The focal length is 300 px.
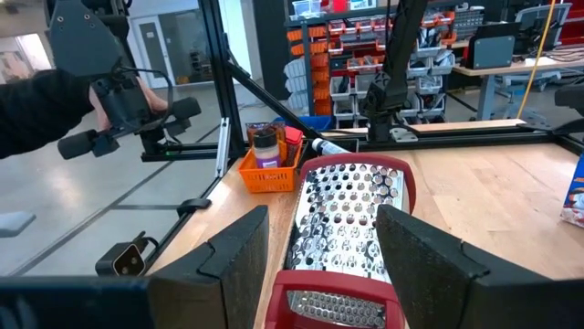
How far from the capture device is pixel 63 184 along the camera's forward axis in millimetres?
3036

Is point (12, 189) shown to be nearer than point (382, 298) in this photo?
No

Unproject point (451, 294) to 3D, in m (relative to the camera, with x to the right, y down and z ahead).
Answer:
(0.034, 0.028, 0.063)

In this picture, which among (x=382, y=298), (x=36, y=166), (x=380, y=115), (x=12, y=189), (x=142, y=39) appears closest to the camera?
(x=382, y=298)

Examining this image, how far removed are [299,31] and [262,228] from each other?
113.67 inches

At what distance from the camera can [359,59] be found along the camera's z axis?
7.628 ft

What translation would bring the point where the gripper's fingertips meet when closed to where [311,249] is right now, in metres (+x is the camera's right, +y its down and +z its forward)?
(0.007, 0.063, 0.176)

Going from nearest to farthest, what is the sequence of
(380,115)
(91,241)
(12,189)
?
1. (380,115)
2. (91,241)
3. (12,189)

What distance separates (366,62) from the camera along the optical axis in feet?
7.616

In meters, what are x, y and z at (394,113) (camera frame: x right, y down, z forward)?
(0.234, -0.120, 0.678)

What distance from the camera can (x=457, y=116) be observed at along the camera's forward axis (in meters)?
3.289

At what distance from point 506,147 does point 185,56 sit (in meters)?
5.268

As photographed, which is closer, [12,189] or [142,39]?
[12,189]

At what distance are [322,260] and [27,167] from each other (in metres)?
4.703

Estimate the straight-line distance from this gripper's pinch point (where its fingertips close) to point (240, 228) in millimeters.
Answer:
37

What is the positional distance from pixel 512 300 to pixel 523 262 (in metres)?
0.403

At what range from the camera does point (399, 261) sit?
0.284 ft

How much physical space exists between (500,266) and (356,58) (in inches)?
97.66

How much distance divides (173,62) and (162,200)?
11.341 ft

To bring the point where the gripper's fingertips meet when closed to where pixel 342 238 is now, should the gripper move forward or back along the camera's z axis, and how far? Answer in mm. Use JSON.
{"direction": "forward", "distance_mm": 179}

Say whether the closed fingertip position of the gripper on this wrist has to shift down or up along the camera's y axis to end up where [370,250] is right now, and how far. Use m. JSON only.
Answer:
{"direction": "down", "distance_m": 0.060}

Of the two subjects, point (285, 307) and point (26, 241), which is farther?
point (26, 241)

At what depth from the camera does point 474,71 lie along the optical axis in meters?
2.002

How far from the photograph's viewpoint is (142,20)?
483.0 cm

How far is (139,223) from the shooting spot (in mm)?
2180

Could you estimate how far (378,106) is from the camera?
2.110 feet

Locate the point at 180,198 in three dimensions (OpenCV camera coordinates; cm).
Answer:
(-95.2, 27.5, 247.1)
